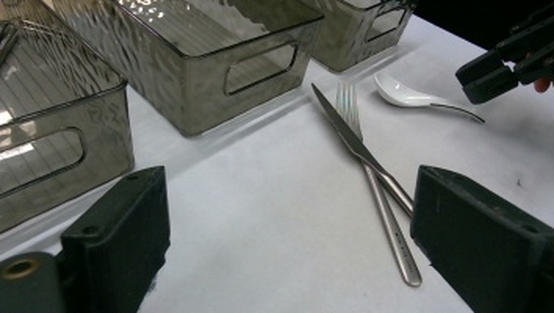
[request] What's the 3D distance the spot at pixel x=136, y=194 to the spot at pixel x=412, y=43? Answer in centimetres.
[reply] 50.2
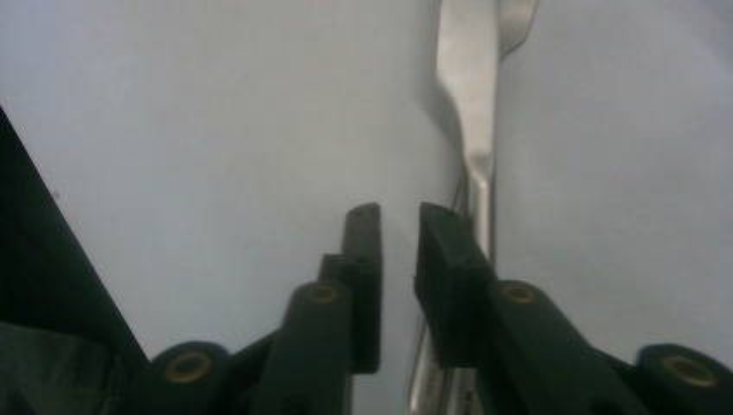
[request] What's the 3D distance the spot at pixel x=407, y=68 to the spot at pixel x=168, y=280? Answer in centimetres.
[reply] 12.3
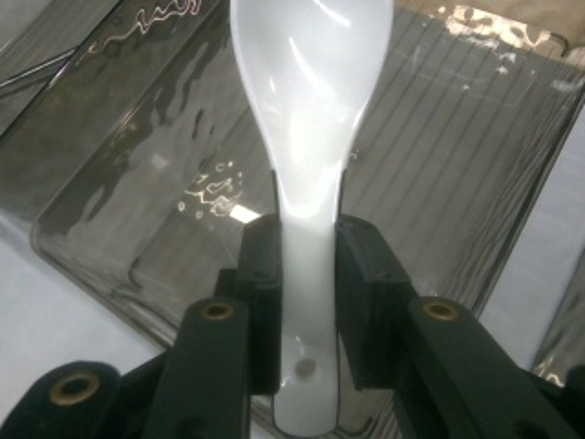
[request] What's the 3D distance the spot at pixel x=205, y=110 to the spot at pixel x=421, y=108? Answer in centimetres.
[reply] 12.4
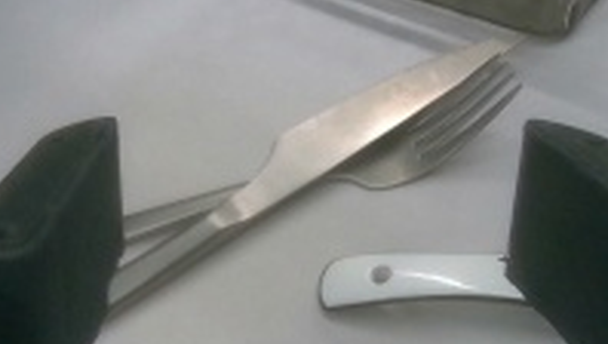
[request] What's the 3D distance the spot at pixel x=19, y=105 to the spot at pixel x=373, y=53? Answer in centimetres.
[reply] 15.8
